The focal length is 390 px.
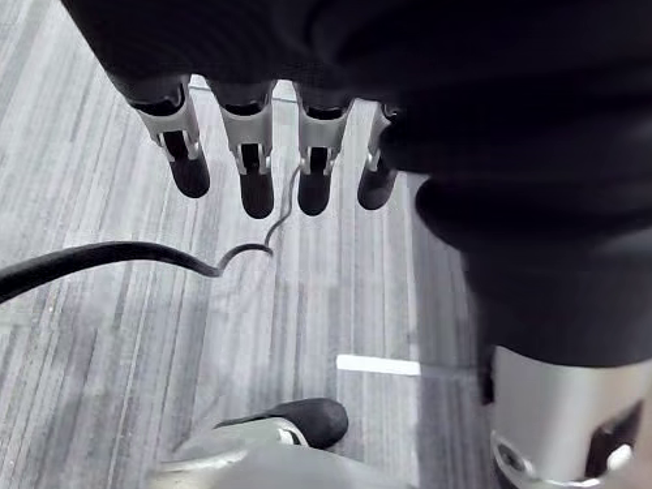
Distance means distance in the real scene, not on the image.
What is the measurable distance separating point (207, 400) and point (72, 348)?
0.196 m

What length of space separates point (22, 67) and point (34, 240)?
1.076ft

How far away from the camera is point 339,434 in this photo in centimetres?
51.9

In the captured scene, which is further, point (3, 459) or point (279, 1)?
point (3, 459)

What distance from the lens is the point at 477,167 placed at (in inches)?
2.40

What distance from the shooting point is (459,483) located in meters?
0.516

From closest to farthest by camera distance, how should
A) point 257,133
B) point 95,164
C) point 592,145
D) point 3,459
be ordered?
point 592,145 < point 257,133 < point 3,459 < point 95,164

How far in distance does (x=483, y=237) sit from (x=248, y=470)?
27.2cm

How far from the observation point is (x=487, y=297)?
0.075 meters

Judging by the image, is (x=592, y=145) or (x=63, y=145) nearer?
(x=592, y=145)

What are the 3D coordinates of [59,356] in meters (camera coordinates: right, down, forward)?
(-0.357, 0.151, 0.531)

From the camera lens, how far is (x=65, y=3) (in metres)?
0.077

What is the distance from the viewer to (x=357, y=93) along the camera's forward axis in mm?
72

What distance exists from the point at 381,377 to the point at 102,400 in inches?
14.88

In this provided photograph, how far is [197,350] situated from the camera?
21.86 inches

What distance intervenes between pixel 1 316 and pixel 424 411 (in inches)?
23.48

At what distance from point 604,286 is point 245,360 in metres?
0.546

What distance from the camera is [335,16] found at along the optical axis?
0.194 feet

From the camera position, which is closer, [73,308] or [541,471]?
[541,471]

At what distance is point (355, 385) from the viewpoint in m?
0.558

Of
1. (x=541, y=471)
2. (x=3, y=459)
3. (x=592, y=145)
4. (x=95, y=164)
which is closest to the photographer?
(x=592, y=145)

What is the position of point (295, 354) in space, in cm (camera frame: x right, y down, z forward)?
(-4.4, 16.0, 56.8)

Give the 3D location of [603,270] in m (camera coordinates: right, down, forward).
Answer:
(0.041, 0.004, 0.057)
